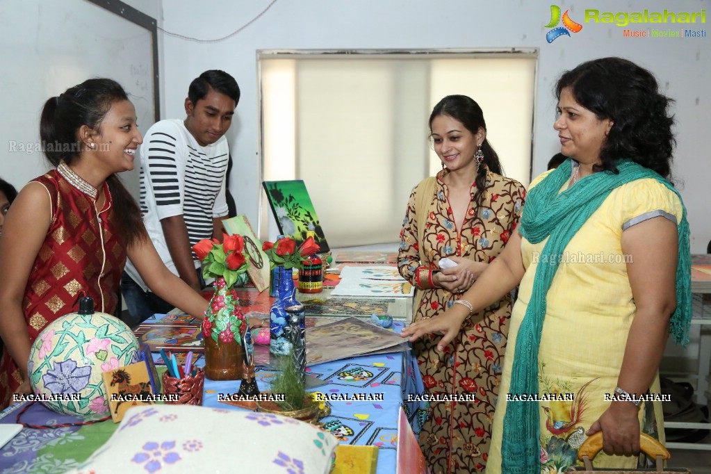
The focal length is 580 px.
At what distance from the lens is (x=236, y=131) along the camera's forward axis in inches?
162

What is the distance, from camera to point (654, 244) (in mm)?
1343

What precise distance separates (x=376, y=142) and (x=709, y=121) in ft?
7.32

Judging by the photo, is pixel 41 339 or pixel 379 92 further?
pixel 379 92

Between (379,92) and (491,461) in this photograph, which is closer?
(491,461)

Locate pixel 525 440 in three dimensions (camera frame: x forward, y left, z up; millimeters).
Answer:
(1596, -467, -560)

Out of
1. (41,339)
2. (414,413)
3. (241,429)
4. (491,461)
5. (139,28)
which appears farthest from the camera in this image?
(139,28)

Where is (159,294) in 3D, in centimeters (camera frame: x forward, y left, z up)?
(185, 62, -18)

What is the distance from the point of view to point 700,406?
10.8 feet

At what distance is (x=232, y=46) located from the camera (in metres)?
4.03

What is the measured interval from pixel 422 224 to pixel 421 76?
6.52ft

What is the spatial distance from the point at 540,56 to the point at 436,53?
2.28 feet

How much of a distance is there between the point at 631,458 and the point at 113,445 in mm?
1224

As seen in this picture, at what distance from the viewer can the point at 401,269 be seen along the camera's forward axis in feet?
7.77

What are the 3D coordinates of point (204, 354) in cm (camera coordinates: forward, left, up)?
(154, 40, -31)

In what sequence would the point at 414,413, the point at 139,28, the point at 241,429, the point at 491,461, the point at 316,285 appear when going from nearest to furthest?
the point at 241,429 → the point at 491,461 → the point at 414,413 → the point at 316,285 → the point at 139,28

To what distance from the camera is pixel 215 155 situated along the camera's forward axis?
9.20 feet

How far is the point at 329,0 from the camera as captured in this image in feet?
13.0

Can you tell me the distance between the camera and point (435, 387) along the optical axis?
7.66 feet

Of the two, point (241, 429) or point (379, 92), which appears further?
point (379, 92)

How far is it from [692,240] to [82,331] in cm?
401

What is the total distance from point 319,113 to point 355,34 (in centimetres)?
59

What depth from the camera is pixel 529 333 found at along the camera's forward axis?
1.56 meters
